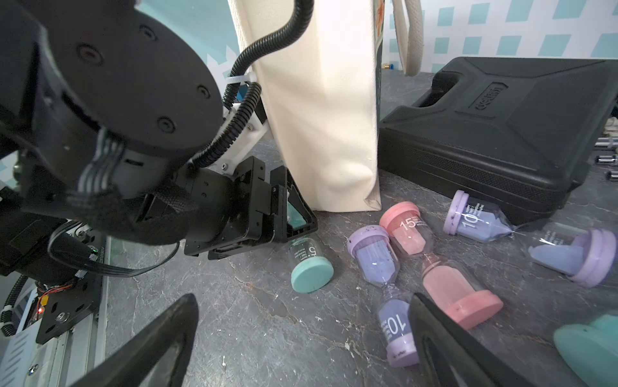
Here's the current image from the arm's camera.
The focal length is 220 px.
Does the extended centerline of the gripper come within 1 inch of the teal-capped hourglass at <311, 268>?
nope
How far forward until the jaws are level with the teal-capped hourglass at <311, 268>? I need it in inches.
3.5 inches
